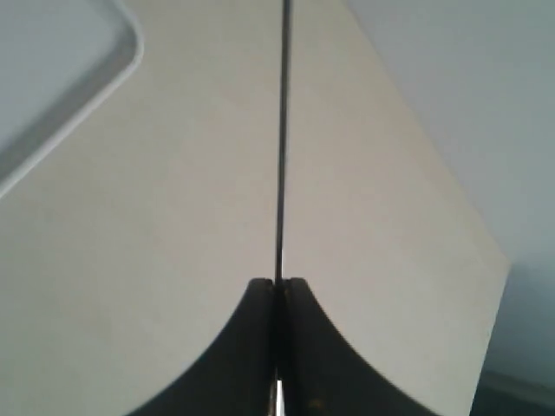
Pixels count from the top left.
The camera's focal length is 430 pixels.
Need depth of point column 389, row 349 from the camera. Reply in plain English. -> The distance from the camera to point column 389, row 349 is 20.2 in.
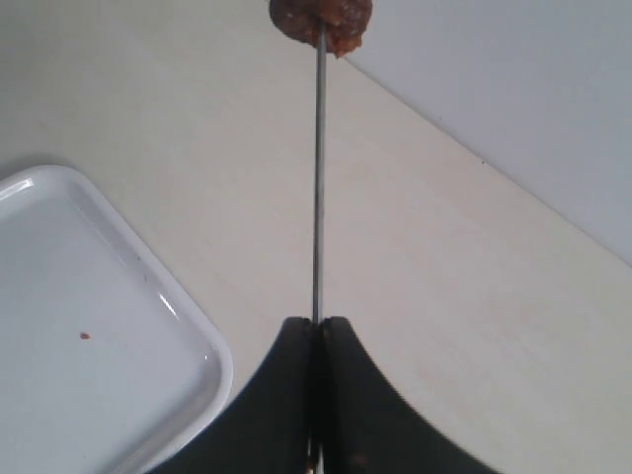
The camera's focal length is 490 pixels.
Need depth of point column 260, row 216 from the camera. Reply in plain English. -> The distance from the camera to point column 260, row 216 is 12.8 in.
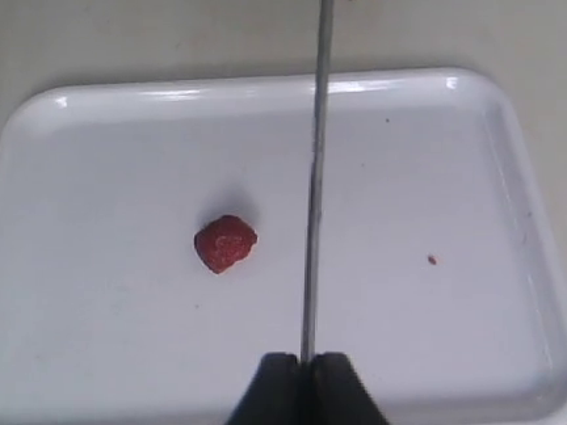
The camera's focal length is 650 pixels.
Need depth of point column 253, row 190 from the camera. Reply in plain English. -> The distance from the camera to point column 253, row 190 is 12.7 in.
